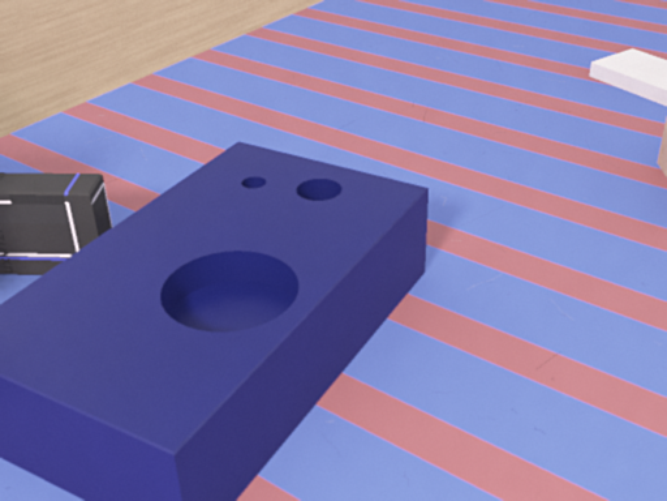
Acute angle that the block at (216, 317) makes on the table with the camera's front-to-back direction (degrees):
30 degrees
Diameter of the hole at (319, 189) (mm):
16 millimetres
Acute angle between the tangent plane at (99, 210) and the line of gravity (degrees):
1 degree
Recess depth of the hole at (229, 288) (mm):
11 millimetres
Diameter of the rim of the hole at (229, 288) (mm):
40 millimetres
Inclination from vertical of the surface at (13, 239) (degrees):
0 degrees
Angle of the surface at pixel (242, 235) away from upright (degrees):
90 degrees
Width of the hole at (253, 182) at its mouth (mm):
9 millimetres
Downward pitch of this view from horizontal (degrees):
33 degrees
